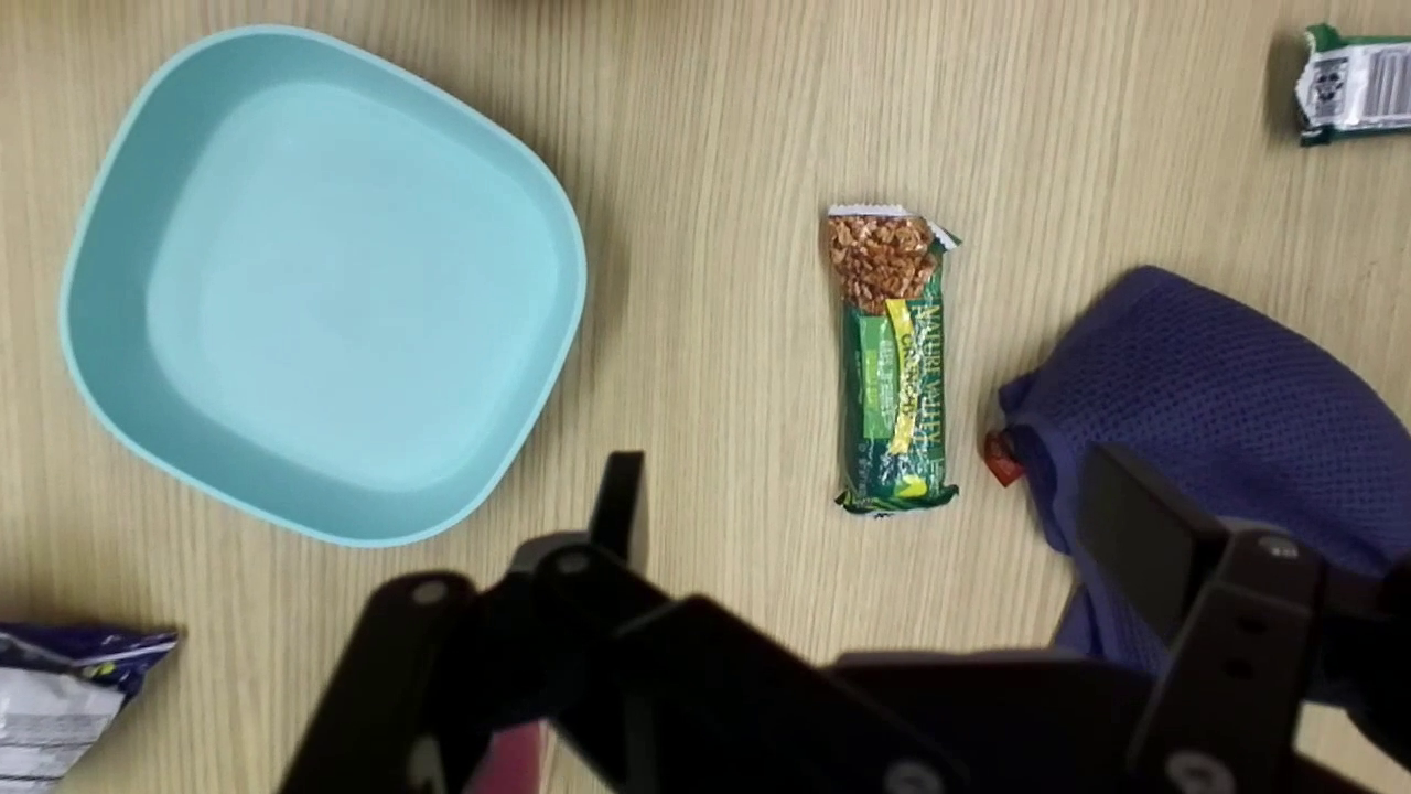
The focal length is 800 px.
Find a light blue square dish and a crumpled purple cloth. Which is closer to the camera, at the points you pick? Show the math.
Light blue square dish: pixel (342, 287), depth ≈ 34.4 cm
Crumpled purple cloth: pixel (1224, 397), depth ≈ 31.2 cm
Depths: 31.2 < 34.4
Answer: crumpled purple cloth
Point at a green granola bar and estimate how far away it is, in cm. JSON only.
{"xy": [893, 375], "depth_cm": 34.2}
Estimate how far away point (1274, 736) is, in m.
0.073
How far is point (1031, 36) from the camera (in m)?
0.343
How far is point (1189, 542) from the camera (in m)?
0.119
